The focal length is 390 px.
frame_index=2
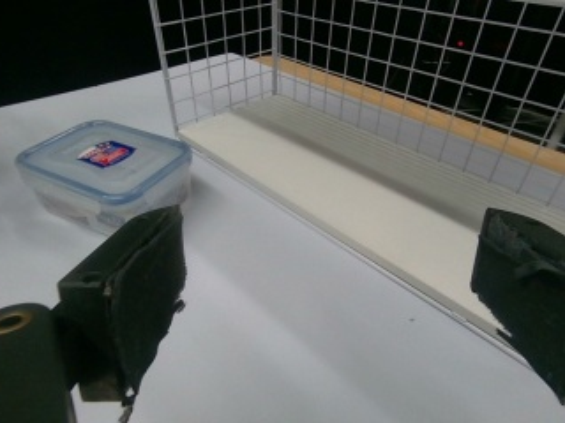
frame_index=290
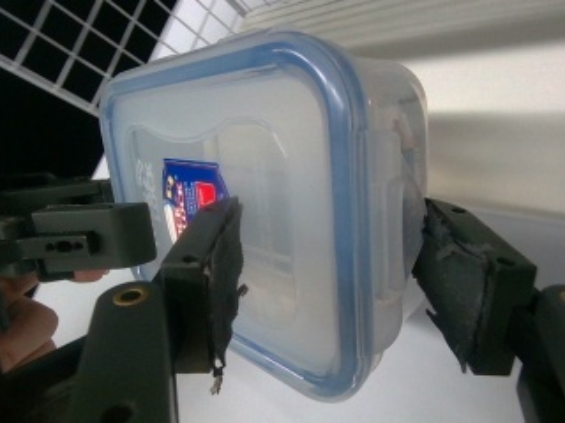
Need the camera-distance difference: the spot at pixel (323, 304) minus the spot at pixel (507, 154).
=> -0.070 m
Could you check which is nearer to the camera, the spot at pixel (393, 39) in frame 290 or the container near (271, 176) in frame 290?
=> The container near (271, 176) in frame 290
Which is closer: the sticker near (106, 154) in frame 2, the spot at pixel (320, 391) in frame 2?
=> The spot at pixel (320, 391) in frame 2
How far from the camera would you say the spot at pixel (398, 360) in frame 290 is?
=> 0.176 m
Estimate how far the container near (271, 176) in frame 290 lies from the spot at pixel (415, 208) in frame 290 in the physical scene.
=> 0.038 m
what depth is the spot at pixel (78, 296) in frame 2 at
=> 0.064 m
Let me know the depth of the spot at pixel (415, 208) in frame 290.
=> 0.097 m
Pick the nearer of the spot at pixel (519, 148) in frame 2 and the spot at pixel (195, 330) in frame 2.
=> The spot at pixel (195, 330) in frame 2
